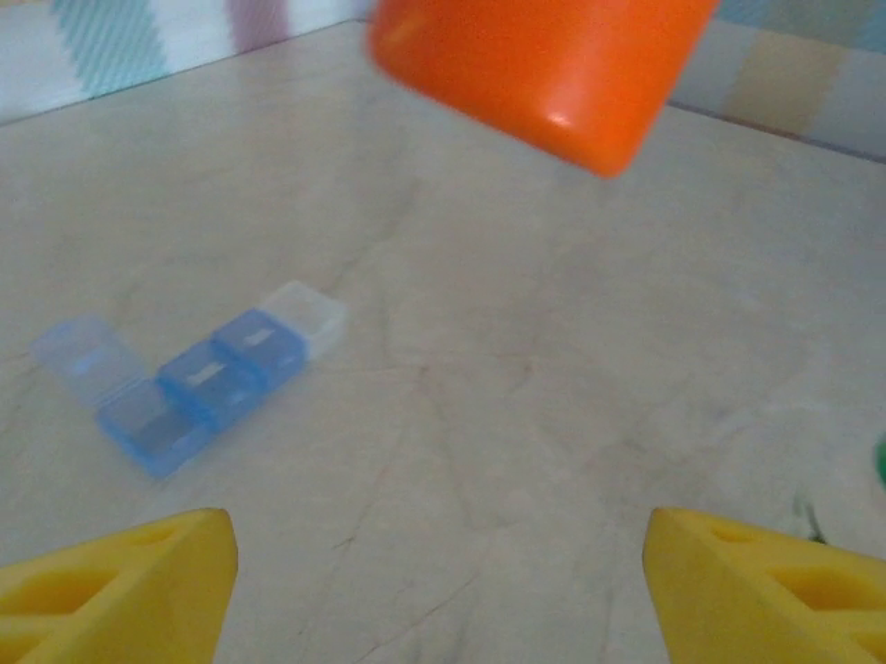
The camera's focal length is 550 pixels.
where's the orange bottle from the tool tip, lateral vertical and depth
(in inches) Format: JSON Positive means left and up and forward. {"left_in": -0.7, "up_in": 2.8, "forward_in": 0.6}
